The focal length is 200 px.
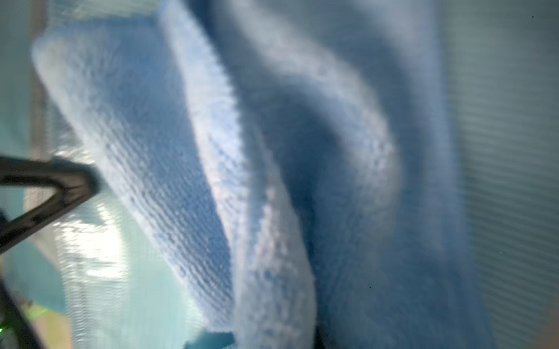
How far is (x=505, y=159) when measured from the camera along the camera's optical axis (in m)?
0.07

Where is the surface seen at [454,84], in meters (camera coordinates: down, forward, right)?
(-0.031, 0.068, 0.060)

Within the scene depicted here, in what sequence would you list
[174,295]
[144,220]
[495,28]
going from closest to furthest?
1. [495,28]
2. [144,220]
3. [174,295]

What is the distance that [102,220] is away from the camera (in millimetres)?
114

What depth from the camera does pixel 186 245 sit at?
3.50 inches

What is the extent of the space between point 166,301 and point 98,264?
50 millimetres

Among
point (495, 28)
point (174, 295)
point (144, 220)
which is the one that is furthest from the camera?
point (174, 295)

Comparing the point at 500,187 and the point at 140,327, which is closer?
the point at 500,187

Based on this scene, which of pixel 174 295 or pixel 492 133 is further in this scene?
pixel 174 295

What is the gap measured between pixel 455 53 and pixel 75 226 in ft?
0.65

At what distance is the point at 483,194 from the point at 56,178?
170 mm

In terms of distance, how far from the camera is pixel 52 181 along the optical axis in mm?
81

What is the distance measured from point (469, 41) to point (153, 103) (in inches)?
4.51

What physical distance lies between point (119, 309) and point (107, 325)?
18 millimetres

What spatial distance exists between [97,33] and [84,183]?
0.06 m

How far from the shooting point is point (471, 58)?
0.07m

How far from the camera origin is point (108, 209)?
0.11 metres

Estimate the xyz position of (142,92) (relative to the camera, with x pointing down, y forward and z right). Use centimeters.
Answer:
(-3.2, 7.7, -5.5)

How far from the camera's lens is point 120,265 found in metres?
0.12

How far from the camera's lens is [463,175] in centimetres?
7.3

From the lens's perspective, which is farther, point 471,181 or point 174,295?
point 174,295

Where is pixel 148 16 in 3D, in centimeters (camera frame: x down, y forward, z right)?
(-5.9, 7.6, -5.2)

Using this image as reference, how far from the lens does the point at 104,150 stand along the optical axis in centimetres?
7.5
